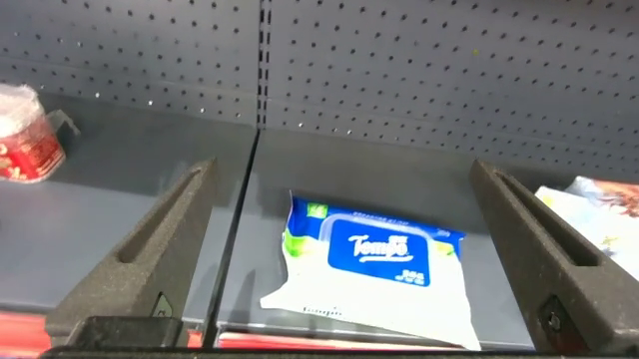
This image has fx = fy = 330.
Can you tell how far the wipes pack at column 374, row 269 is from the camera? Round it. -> 30 cm
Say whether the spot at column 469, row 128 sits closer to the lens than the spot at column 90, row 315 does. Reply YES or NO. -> NO
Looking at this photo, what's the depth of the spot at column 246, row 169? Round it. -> 43 cm
